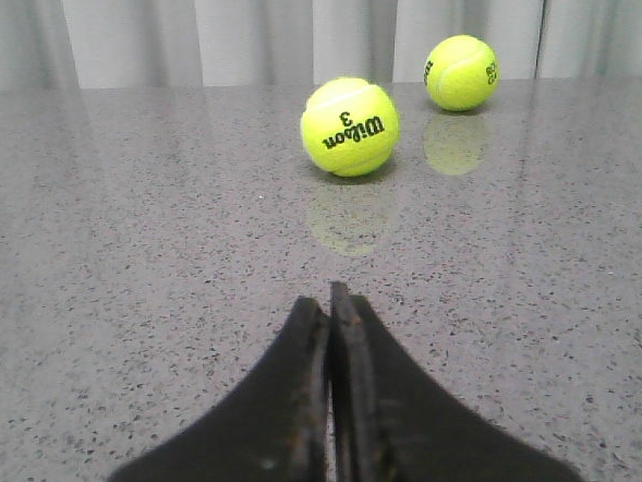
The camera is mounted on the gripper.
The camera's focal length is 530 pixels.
> Is distance camera to the point at column 332, row 100 smaller than 70cm?
Yes.
> please estimate depth for the point at column 594, row 262
Roughly is fine.
27cm.
> whether the point at column 440, row 132 is farther from the viewer than the point at column 309, row 237
Yes.
